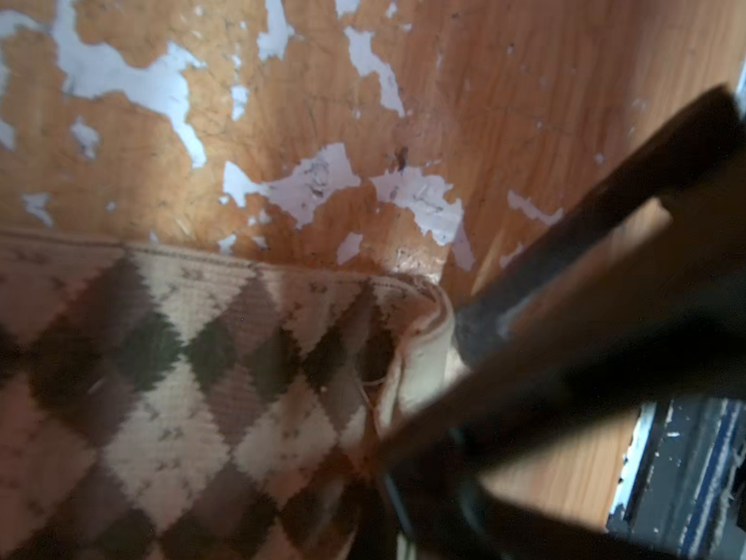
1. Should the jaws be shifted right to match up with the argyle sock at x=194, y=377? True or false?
False
